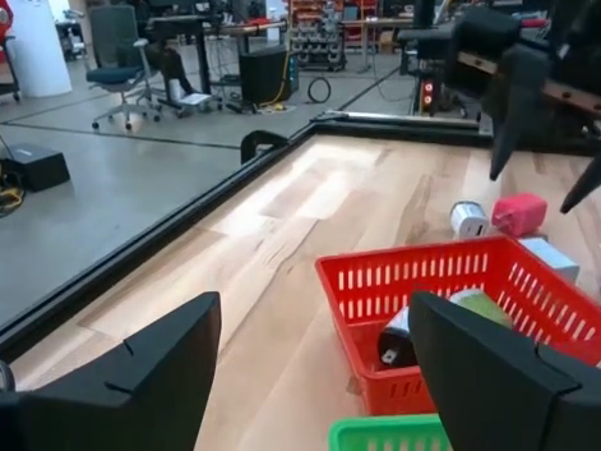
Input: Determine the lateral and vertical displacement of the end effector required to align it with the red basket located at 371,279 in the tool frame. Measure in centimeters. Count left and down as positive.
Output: [-5.7, 8.0]
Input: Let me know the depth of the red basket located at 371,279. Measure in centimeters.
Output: 30.5
